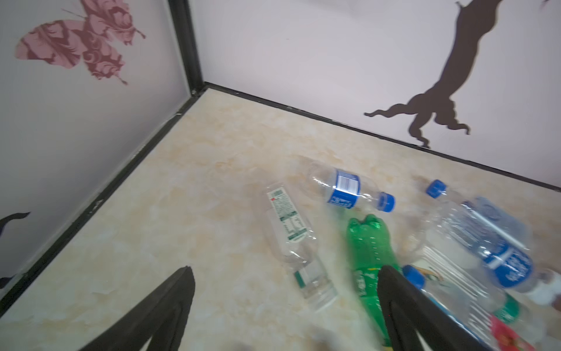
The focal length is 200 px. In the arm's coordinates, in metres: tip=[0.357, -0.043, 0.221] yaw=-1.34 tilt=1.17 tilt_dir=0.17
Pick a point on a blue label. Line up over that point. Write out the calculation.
Blue label: at (343, 198)
Where the gripper would land: (259, 320)
Error right in the image ≈ 0.125 m
Error up in the image ≈ 0.149 m
Image right, in the arm's axes = (cos(yaw), sin(yaw)) = (cos(-1.34), sin(-1.34)) = (0.229, -0.973)
Image up, in the arm's axes = (-sin(yaw), cos(yaw)) = (0.973, 0.229)
Move = error right * image right + error up * image up = 0.125 * (0.229, -0.973) + 0.149 * (0.973, 0.229) = (0.174, -0.088) m
New position = tip + move = (0.357, -0.043) + (0.174, -0.088) = (0.531, -0.131) m
Length of the move = sqrt(0.174^2 + (-0.088)^2) = 0.195 m
Lined up before moving (within 0.02 m)? 0.195 >= 0.02, so no
